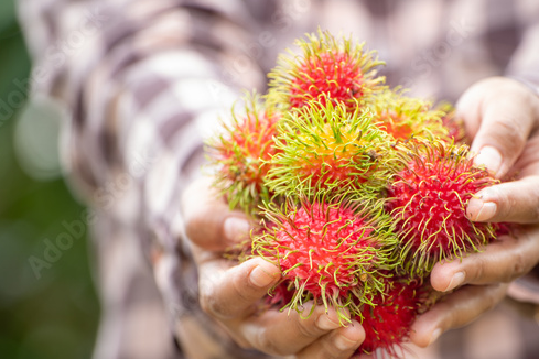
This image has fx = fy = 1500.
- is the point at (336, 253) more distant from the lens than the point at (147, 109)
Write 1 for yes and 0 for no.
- 0
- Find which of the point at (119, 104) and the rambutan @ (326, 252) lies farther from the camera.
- The point at (119, 104)
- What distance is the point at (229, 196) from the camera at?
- About 602 millimeters
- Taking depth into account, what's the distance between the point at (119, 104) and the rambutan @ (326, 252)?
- About 221 millimeters
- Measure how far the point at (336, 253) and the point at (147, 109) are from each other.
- About 191 millimeters
